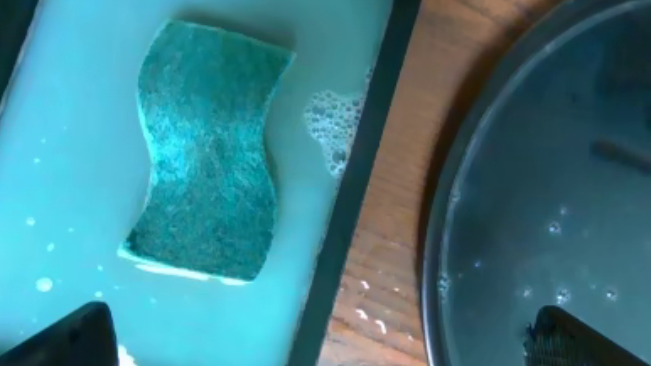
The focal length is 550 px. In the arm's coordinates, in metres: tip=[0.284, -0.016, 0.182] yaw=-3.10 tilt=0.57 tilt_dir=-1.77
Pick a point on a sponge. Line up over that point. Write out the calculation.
Sponge: at (211, 71)
Spot straight below the gripper: (268, 244)
Gap right in the image ≈ -0.028 m
Gap up in the image ≈ 0.079 m
Image right, in the arm's axes = (cos(yaw), sin(yaw)) = (cos(-3.10), sin(-3.10)) = (-0.999, -0.042)
Image up, in the arm's axes = (-sin(yaw), cos(yaw)) = (0.042, -0.999)
Move = gap right × image right + gap up × image up = -0.028 × (-0.999, -0.042) + 0.079 × (0.042, -0.999) = (0.031, -0.078) m
Goal = tip + move = (0.284, -0.016) + (0.031, -0.078) = (0.315, -0.094) m
Length of the move = √(0.031² + (-0.078)²) = 0.084 m
Lined up already (within 0.02 m)? 0.084 ≥ 0.02, so no
